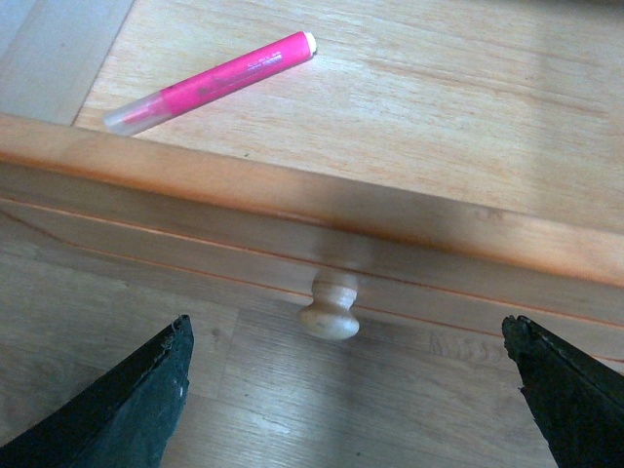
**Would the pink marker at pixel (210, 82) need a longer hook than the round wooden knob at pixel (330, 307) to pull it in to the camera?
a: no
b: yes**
b: yes

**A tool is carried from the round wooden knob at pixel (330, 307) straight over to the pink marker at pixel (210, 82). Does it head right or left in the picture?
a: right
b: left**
b: left

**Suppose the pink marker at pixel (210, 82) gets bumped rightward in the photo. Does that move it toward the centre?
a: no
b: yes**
b: yes

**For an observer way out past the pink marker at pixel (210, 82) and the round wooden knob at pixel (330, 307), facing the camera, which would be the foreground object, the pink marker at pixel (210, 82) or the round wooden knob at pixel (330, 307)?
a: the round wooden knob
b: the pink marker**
b: the pink marker

